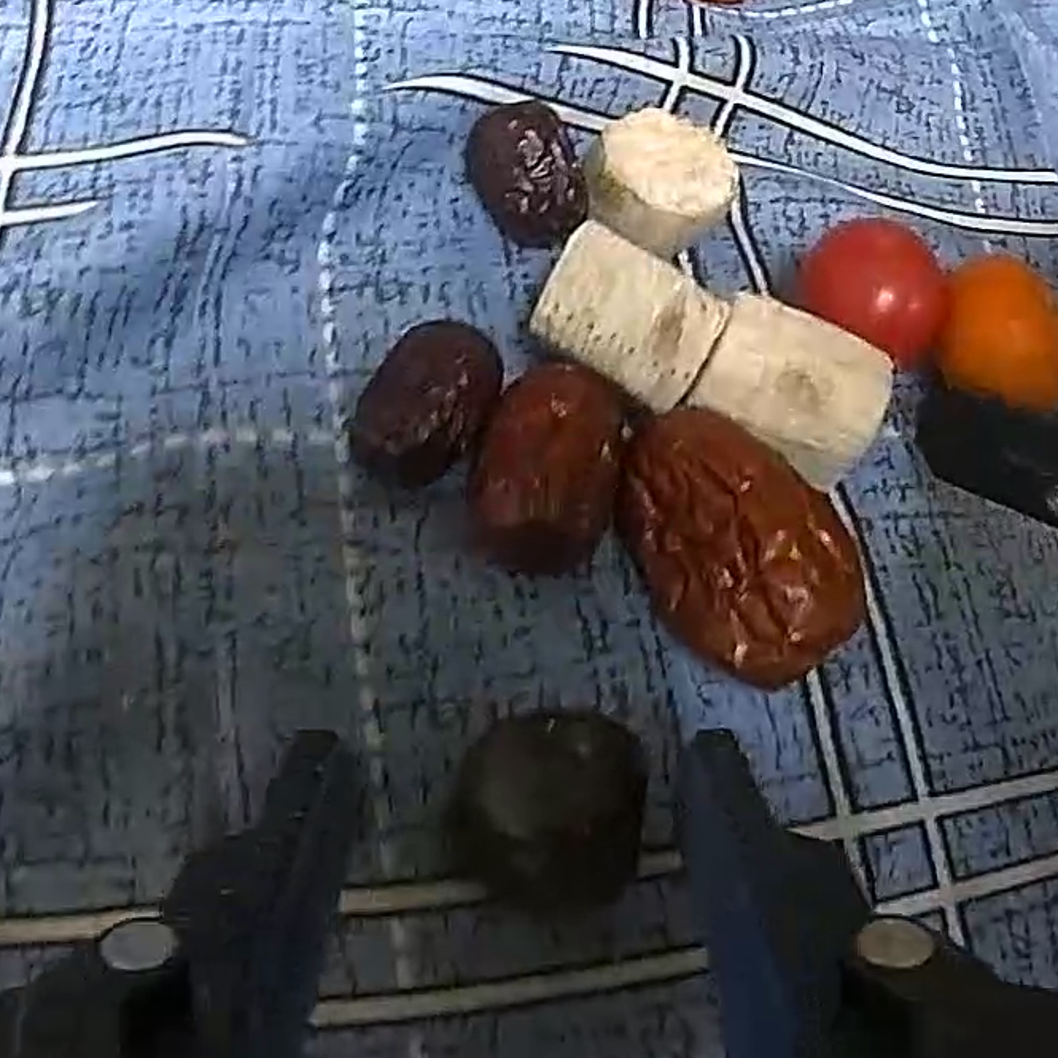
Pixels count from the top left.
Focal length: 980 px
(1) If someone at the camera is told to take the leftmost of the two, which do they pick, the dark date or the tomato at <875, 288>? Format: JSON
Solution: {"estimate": "the dark date"}
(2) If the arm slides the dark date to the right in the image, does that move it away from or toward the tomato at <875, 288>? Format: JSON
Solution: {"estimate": "toward"}
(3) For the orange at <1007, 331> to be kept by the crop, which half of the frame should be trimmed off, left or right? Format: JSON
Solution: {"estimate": "left"}
